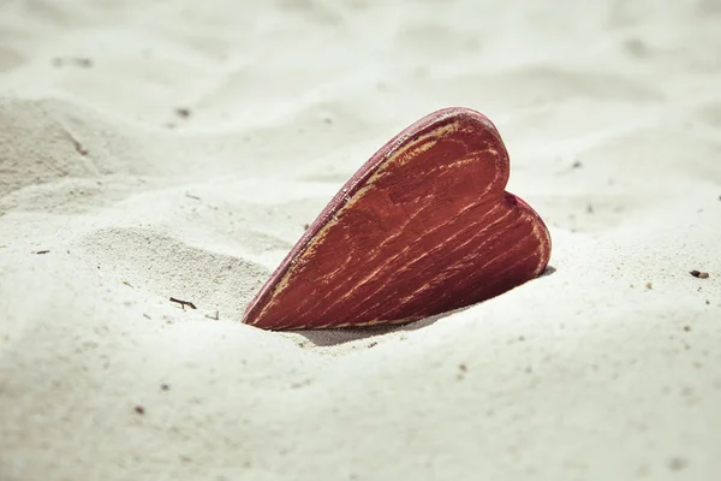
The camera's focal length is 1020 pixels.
What depth would a depth sensor at the camera report for the heart shape? Answer in cm.
Answer: 35.7cm
